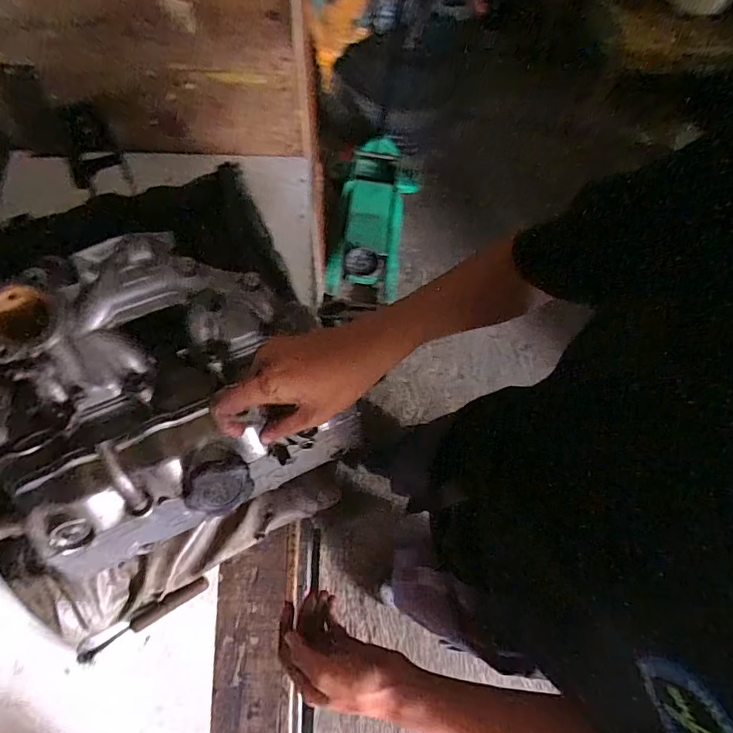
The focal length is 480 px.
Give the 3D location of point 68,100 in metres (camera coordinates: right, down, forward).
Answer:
(-0.495, -0.442, 0.791)

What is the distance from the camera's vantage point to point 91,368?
439 mm

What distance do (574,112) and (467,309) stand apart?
5.015 feet

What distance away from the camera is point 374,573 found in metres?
1.294

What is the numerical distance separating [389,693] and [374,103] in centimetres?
170.1

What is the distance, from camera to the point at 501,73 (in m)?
1.560

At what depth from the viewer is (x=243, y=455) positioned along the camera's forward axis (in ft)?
1.496

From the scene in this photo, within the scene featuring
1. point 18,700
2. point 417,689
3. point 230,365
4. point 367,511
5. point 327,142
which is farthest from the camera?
point 327,142

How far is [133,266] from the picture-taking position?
1.407ft

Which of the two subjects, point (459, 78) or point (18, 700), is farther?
point (459, 78)

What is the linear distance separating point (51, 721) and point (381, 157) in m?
1.709

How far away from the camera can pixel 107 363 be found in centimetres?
44.6

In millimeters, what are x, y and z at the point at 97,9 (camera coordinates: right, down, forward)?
(-378, -502, 670)

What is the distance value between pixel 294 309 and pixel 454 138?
1.485 meters

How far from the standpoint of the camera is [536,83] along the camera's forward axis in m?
1.593

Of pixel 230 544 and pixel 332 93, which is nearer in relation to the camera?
pixel 230 544

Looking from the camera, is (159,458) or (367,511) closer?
(159,458)

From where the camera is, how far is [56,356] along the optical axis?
42.5 cm

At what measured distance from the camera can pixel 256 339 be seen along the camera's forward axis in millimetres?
481

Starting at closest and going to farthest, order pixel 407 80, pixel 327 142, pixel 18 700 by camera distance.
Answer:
pixel 18 700 → pixel 407 80 → pixel 327 142

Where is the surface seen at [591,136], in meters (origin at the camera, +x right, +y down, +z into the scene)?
(0.746, -0.764, 1.582)

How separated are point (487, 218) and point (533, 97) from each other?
16.46 inches

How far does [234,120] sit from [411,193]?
0.857 meters
